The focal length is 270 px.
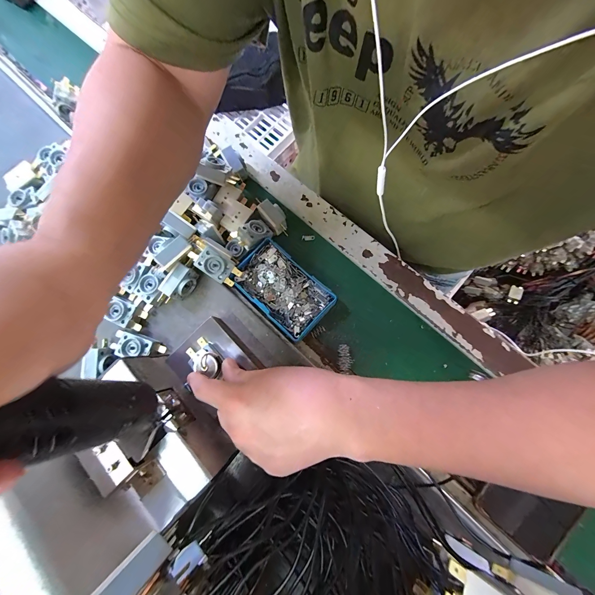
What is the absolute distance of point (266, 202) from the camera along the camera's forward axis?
33.7 centimetres

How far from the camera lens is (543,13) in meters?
0.130

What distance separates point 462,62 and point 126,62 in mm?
232

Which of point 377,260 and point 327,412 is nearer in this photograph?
point 327,412

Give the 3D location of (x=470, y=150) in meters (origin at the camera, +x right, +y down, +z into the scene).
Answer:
(0.130, -0.110, 0.200)

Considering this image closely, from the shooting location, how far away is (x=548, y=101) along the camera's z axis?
15.0 centimetres

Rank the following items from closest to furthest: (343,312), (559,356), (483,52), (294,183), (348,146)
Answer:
(483,52) → (348,146) → (343,312) → (294,183) → (559,356)

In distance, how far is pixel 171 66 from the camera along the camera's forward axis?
0.209m

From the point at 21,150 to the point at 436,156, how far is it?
21.12 inches

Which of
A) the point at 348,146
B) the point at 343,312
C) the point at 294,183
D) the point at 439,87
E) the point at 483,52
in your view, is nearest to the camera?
the point at 483,52

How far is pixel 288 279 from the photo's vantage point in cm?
32.6

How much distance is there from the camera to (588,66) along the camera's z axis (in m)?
0.131

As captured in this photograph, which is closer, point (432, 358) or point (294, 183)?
point (432, 358)

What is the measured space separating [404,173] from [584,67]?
144mm

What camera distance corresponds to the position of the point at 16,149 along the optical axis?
376 millimetres

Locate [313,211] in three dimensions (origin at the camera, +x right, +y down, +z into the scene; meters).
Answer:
(0.021, -0.114, 0.352)

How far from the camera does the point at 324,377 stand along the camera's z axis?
19.5cm

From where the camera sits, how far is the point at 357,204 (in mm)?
323

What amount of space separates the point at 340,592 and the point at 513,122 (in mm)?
325

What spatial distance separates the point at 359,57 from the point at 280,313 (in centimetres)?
24.2

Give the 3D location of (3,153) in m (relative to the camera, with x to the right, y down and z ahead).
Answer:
(-0.411, -0.201, 0.374)

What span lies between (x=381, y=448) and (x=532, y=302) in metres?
0.717
